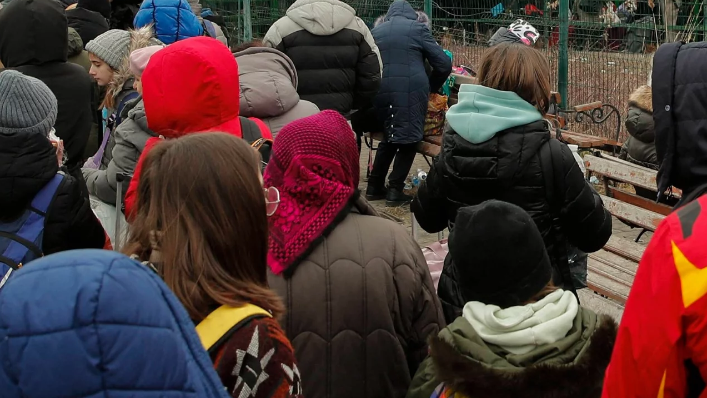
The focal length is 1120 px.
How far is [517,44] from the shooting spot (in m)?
4.88

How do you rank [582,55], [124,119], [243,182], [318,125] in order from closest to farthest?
[243,182], [318,125], [124,119], [582,55]

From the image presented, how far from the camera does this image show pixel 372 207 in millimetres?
3402

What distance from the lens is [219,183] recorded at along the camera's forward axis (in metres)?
2.79

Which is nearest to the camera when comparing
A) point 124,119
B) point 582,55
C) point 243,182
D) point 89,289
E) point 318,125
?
point 89,289

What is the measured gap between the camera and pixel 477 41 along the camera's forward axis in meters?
11.6

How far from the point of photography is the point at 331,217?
3214mm

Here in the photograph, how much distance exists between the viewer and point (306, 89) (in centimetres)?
808

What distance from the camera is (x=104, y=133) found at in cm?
649

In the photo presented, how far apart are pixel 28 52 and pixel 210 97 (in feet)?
6.35

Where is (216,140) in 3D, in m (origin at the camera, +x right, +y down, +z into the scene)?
(-0.34, -0.15, 2.87)

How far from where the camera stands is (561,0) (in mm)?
10371

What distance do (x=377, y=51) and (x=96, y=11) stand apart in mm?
3295

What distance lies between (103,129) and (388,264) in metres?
3.83

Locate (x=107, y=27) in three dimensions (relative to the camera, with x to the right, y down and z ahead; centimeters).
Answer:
(-215, -152, 1015)

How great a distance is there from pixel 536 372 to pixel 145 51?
3.74 meters

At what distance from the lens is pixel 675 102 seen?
117 inches

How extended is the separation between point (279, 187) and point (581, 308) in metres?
0.95

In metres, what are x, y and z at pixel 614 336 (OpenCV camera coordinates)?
(0.68, 0.36, 2.87)

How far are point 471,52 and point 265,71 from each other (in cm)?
615

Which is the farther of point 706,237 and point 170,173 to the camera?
point 170,173

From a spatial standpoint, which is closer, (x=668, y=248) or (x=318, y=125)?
(x=668, y=248)

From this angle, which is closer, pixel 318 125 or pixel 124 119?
pixel 318 125
